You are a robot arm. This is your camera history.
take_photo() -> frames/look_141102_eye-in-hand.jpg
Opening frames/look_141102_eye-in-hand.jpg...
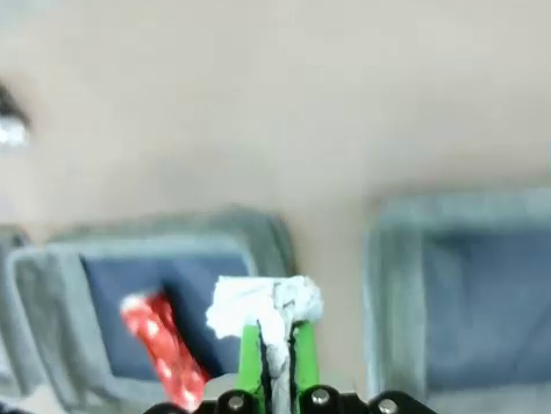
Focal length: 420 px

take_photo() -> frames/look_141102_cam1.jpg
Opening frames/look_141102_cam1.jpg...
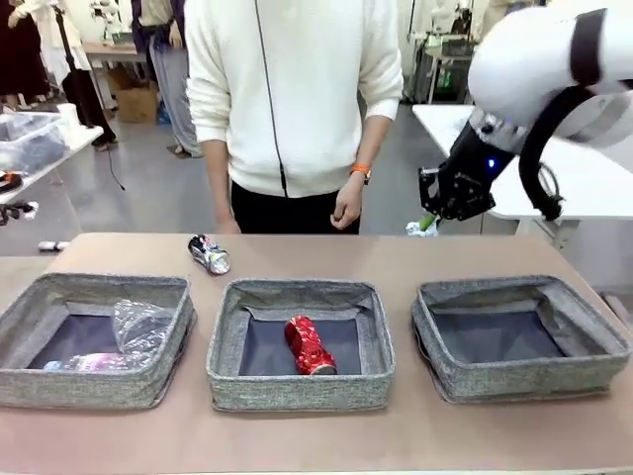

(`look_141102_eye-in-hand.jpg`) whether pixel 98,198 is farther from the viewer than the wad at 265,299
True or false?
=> True
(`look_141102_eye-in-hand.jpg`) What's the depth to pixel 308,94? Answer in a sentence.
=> Its depth is about 0.341 metres.
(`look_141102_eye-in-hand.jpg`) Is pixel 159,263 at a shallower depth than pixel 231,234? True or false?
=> False
